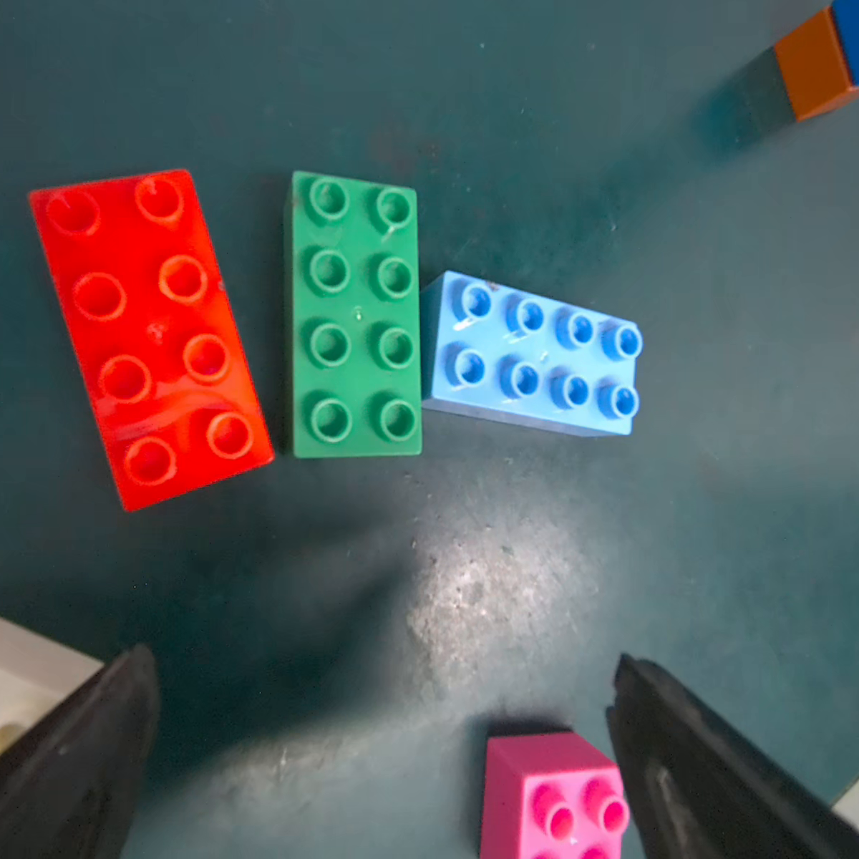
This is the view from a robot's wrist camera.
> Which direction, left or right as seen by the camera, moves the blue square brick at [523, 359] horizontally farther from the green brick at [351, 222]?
right
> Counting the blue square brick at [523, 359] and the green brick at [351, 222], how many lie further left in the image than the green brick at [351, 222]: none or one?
none
